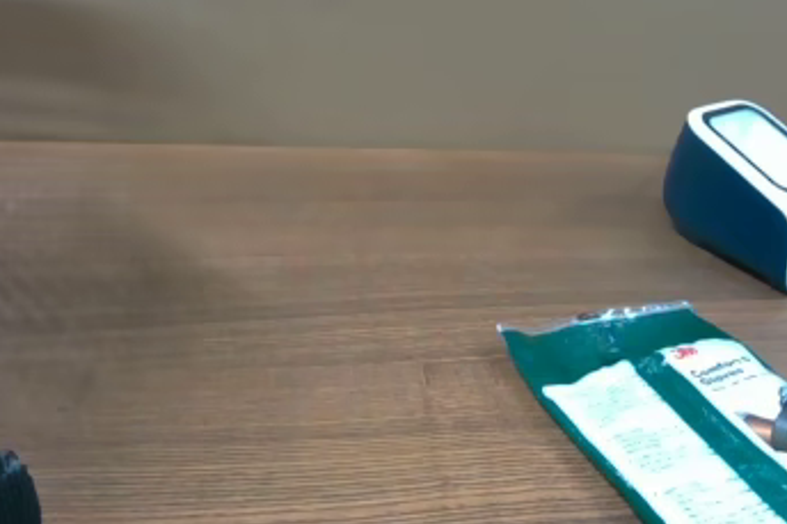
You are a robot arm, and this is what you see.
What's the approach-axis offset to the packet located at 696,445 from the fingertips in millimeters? 189
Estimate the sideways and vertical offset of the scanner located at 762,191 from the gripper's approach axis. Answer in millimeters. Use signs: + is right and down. [214, 113]
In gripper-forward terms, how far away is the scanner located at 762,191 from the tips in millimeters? 362
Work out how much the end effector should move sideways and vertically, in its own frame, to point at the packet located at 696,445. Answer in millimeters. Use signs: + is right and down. [124, 165]
